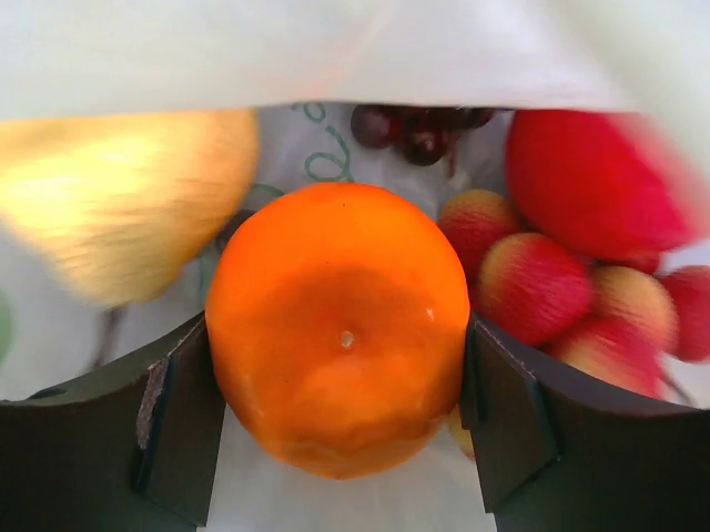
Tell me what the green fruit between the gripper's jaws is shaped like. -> The fruit between the jaws is orange, not green, and it is round.
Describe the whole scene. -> A dark gripper holds a round orange fruit above a pale surface with green curly markings. Around it are a yellow pear-shaped fruit, small dark red grape-like fruits, a cluster of bumpy red and yellow fruits, and a larger smooth red fruit. A blurry white shape covers the top of the view.
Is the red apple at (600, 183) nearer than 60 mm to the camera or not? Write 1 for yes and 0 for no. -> 0
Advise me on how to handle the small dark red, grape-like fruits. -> Lift gently, without squeezing.
